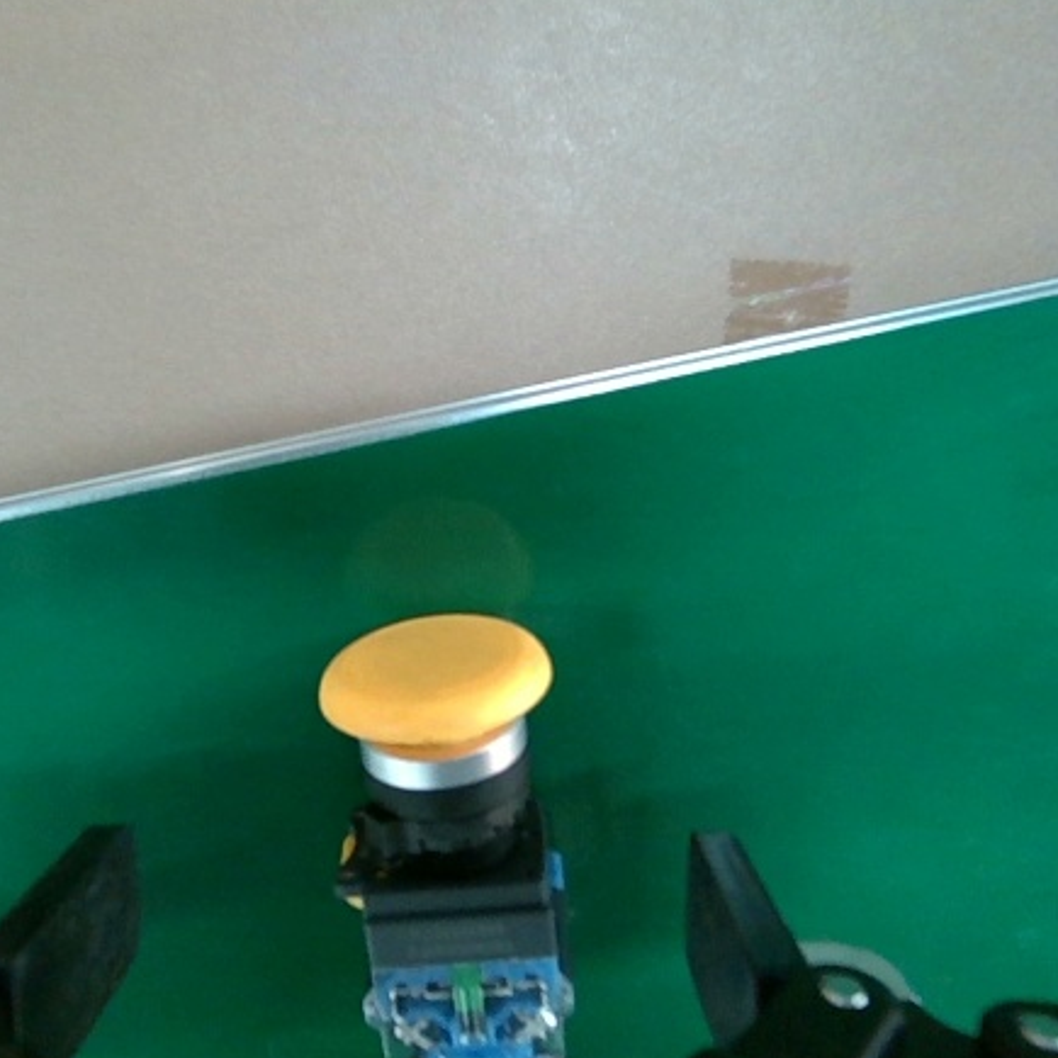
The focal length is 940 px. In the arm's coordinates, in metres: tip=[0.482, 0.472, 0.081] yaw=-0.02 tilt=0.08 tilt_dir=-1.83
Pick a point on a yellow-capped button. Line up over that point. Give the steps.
Yellow-capped button: pixel (441, 864)
Where the gripper would land: (420, 857)
Error right in the image ~ 0.004 m
Error up in the image ~ 0.004 m
Image right, in the arm's axes = (cos(yaw), sin(yaw)) = (cos(-0.02), sin(-0.02)) = (1.000, -0.020)
Image up, in the arm's axes = (-sin(yaw), cos(yaw)) = (0.020, 1.000)
Move = error right * image right + error up * image up = 0.004 * (1.000, -0.020) + 0.004 * (0.020, 1.000) = (0.004, 0.004) m
Goal = tip + move = (0.482, 0.472) + (0.004, 0.004) = (0.486, 0.476) m
Distance to move = sqrt(0.004**2 + 0.004**2) = 0.006 m
Already lined up (within 0.02 m)? 0.006 < 0.02, so yes
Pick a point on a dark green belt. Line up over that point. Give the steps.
Dark green belt: pixel (966, 636)
Where the gripper would land: (420, 857)
Error right in the image ~ 0.099 m
Error up in the image ~ 0.034 m
Image right, in the arm's axes = (cos(yaw), sin(yaw)) = (cos(-0.02), sin(-0.02)) = (1.000, -0.020)
Image up, in the arm's axes = (-sin(yaw), cos(yaw)) = (0.020, 1.000)
Move = error right * image right + error up * image up = 0.099 * (1.000, -0.020) + 0.034 * (0.020, 1.000) = (0.100, 0.032) m
Goal = tip + move = (0.482, 0.472) + (0.100, 0.032) = (0.582, 0.504) m
Distance to move = sqrt(0.100**2 + 0.032**2) = 0.105 m
Already lined up (within 0.02 m)? 0.105 >= 0.02, so no
